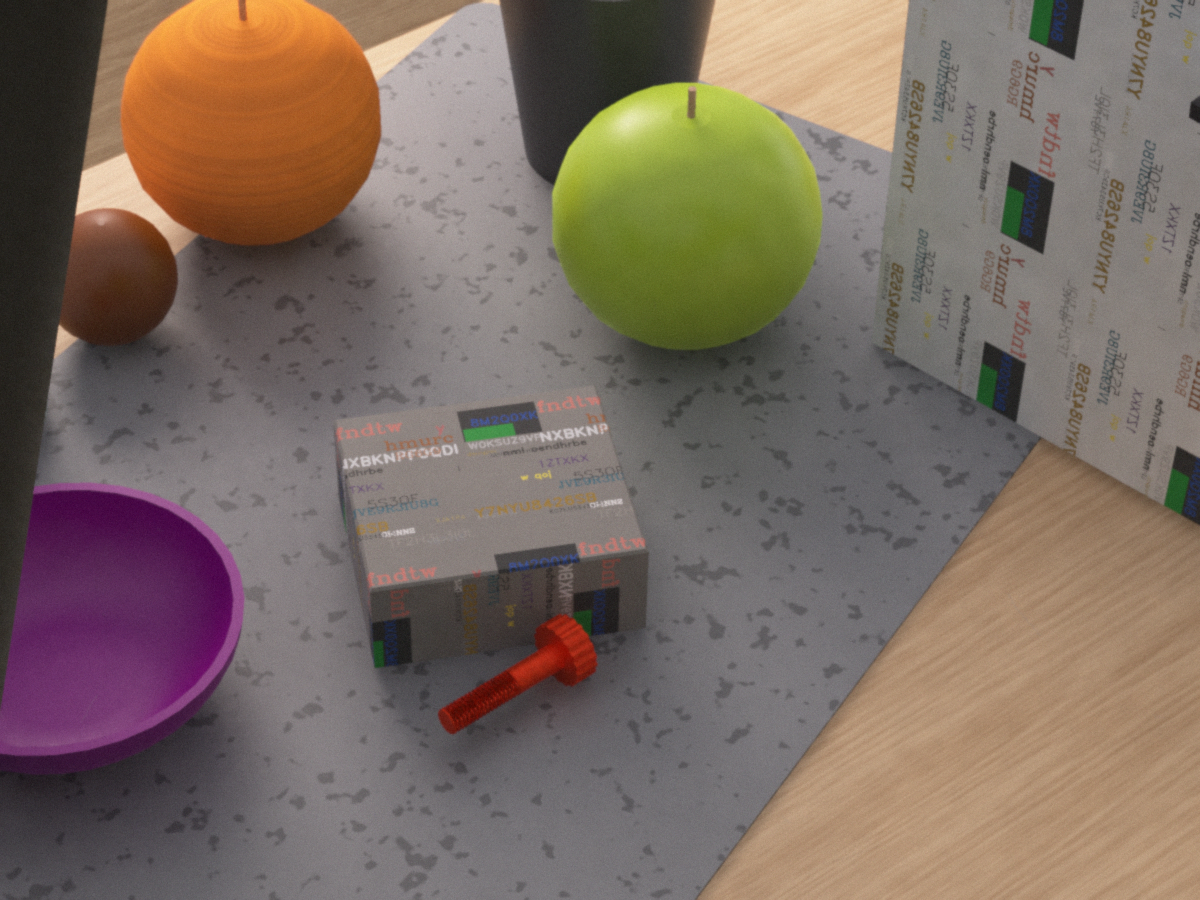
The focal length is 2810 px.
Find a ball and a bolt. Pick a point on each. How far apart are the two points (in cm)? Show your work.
Ball: at (117, 278), depth ≈ 85.3 cm
Bolt: at (552, 658), depth ≈ 77.2 cm
Offset across the image ≈ 17.3 cm
Depth offset = 85.3 - 77.2 = 8.1 cm
Distance = √(offset across the image² + depth offset²) = √(17.3² + 8.1²) = 19.1 cm
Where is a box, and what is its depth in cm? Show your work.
Position in the image: (488, 524)
Edges: (349, 545), (632, 503)
Apparent size = √((632 - 349)² + (545 - 503)²) = 286 px
Real size ≈ 8.0 cm
Distance from the camera = focal length × real size / apparent size = 2810 × 8.0 / 286 = 78.6 cm
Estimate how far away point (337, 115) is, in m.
0.878
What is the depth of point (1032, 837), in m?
0.748
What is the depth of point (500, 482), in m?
0.794
